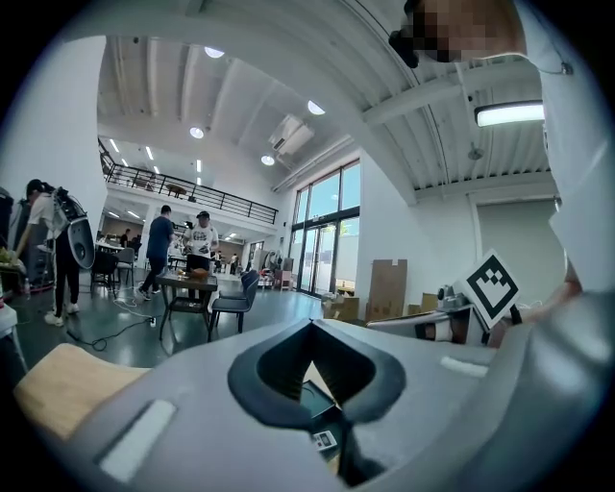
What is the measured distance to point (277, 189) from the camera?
6518mm

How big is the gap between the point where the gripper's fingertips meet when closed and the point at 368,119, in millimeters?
1724

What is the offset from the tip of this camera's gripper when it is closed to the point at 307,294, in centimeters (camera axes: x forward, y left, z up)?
(457.5, 7.8, -150.0)

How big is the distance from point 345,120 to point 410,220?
7.164ft

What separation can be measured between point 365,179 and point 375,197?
0.621 m

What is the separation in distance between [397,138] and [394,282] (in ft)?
7.052

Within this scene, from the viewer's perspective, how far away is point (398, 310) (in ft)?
6.739

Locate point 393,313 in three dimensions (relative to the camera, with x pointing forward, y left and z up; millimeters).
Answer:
(2096, -1399, -1097)

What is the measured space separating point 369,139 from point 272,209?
5837mm

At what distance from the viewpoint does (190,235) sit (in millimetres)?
1904

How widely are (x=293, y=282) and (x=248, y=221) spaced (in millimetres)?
3112

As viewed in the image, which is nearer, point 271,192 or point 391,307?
point 391,307

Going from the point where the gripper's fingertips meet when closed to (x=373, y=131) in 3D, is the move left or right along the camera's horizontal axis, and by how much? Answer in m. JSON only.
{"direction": "right", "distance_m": 0.647}

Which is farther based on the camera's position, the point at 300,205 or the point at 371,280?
the point at 300,205

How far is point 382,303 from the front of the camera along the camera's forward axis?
7.497 feet

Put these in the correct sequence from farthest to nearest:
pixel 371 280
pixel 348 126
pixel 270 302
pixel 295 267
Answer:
1. pixel 295 267
2. pixel 270 302
3. pixel 371 280
4. pixel 348 126

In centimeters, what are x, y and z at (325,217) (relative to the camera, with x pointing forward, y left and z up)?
(453.8, -51.2, 95.9)

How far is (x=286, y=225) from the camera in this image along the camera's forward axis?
590.2 centimetres

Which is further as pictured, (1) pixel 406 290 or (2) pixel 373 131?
(1) pixel 406 290

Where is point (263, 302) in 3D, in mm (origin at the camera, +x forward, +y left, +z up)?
(3292, 1090, -1312)

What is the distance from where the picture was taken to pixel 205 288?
119.4cm

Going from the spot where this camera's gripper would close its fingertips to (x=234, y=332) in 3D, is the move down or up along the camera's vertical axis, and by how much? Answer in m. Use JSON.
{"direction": "down", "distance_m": 1.014}

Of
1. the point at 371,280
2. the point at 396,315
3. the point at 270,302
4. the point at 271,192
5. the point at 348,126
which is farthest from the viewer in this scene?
the point at 271,192

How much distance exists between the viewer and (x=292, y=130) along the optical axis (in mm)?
3745

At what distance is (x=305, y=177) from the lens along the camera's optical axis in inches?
206.61

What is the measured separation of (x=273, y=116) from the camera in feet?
12.736

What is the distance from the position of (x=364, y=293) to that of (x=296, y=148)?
5.014m
